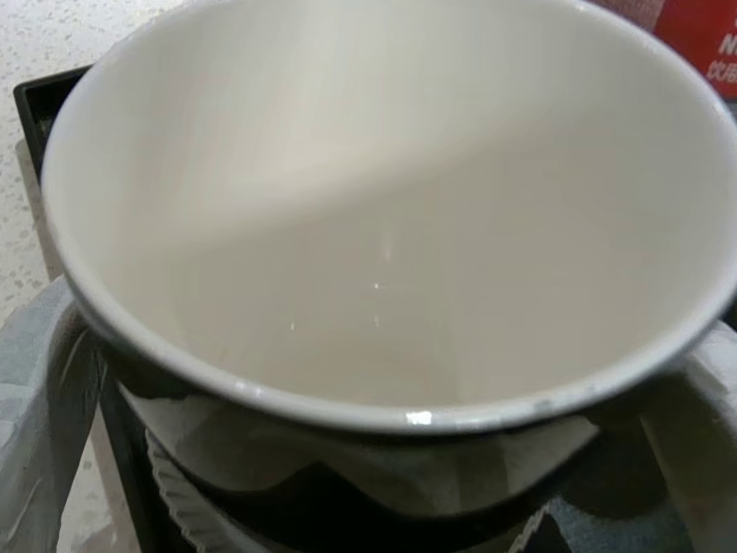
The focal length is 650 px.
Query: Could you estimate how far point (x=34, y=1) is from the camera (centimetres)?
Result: roughly 33.3 cm
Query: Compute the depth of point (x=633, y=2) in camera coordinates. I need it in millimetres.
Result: roughly 156 mm
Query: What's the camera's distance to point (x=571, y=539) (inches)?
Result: roughly 6.1 in
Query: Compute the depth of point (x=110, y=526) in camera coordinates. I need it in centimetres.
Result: roughly 15.6 cm
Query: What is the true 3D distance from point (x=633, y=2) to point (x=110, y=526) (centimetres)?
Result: roughly 17.6 cm
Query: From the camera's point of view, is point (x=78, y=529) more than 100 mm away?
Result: yes
